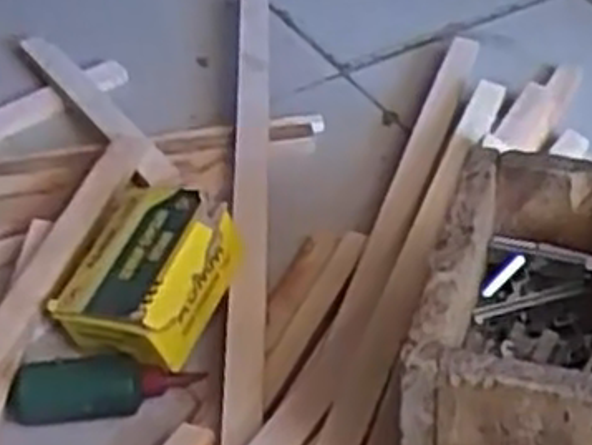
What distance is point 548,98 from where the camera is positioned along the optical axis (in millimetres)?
994

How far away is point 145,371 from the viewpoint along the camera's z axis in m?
0.79

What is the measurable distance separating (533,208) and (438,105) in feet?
1.06

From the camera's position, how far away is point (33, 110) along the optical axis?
39.29 inches

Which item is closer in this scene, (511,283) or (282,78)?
(511,283)

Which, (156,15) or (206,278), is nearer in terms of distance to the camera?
(206,278)

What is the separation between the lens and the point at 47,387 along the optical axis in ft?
2.54

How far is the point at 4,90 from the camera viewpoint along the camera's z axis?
40.36 inches

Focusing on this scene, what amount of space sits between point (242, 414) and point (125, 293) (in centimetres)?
11.7

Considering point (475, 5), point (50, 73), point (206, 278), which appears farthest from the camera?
point (475, 5)

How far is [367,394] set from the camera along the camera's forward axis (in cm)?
74.2

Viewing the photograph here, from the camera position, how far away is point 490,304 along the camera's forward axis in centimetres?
69.9

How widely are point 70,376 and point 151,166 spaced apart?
0.665ft

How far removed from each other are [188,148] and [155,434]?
268mm

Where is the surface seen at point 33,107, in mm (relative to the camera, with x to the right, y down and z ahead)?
(-222, -99, 1000)

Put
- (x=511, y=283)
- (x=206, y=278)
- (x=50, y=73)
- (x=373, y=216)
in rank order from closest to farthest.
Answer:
(x=511, y=283)
(x=206, y=278)
(x=373, y=216)
(x=50, y=73)

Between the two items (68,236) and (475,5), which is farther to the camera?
(475,5)

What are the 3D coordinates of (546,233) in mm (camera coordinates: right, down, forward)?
(159, 7, 709)

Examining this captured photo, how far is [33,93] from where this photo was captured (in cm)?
100.6

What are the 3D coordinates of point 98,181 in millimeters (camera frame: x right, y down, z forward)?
(-148, -31, 881)

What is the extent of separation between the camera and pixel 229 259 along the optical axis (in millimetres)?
814

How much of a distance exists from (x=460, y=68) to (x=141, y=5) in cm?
31.7

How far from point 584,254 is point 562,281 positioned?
0.075 ft
